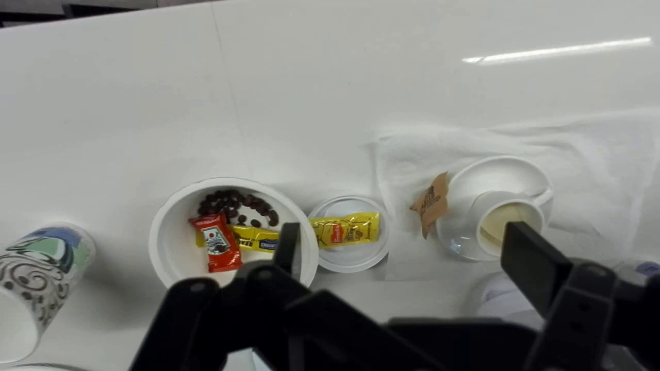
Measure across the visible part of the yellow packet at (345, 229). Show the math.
Real size ≈ 3.0 cm
Opposite edges: (344, 216), (347, 245)
Size in pixels = √((347 - 344)² + (245 - 216)²) = 29 px
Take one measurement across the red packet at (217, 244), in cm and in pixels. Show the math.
Real size ≈ 5.9 cm
Opposite edges: (207, 216), (227, 270)
Size in pixels = √((227 - 207)² + (270 - 216)²) = 58 px
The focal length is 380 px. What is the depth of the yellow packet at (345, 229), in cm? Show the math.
Depth = focal length · real size / size in pixels = 380 · 3.0 / 29 = 39.3 cm
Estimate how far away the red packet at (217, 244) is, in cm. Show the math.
Depth = focal length · real size / size in pixels = 380 · 5.9 / 58 = 38.7 cm
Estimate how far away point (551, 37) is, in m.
0.323
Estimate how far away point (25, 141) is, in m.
0.351
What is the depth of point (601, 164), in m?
0.371
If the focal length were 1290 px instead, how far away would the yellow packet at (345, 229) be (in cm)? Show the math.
Depth = focal length · real size / size in pixels = 1290 · 3.0 / 29 = 133.4 cm
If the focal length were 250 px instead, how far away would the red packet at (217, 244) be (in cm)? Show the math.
Depth = focal length · real size / size in pixels = 250 · 5.9 / 58 = 25.4 cm
